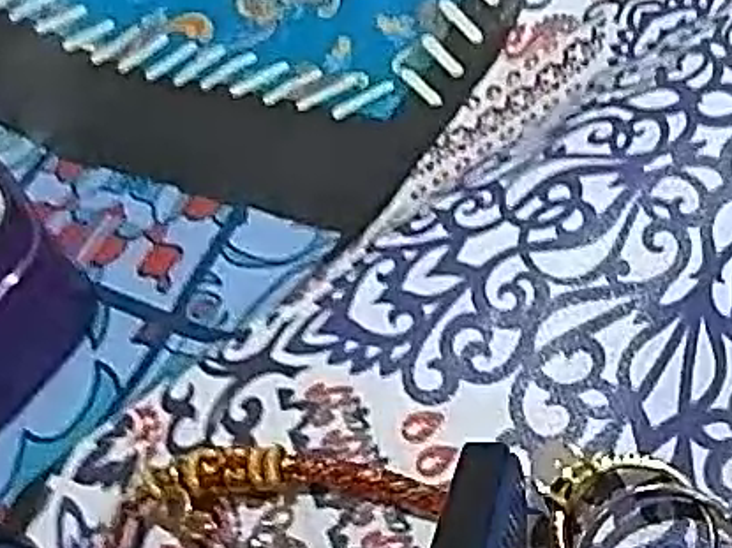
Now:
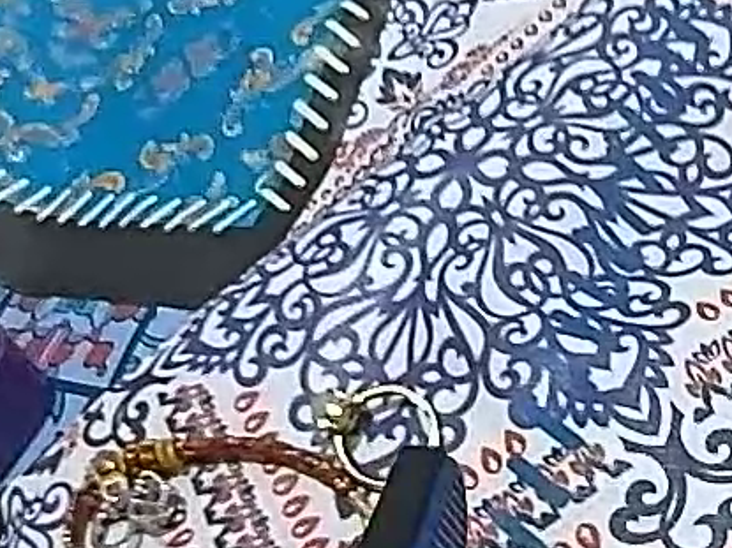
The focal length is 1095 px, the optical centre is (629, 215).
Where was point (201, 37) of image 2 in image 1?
out of view
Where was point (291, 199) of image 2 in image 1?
[443, 91]
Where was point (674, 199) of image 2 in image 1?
out of view
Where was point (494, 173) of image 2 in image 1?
out of view
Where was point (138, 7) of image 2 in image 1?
out of view
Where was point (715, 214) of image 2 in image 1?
out of view
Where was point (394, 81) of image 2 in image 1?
out of view
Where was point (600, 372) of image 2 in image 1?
out of view
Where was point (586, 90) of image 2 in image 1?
out of view
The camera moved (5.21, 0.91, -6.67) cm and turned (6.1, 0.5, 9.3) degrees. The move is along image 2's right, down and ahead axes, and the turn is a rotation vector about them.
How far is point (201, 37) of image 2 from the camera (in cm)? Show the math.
In image 1: out of view, so can't triangulate
Depth ≈ 35.0 cm
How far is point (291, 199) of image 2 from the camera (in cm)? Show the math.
In image 1: (443, 91)
Lens distortion: too large to triangulate
Depth ≈ 30.2 cm
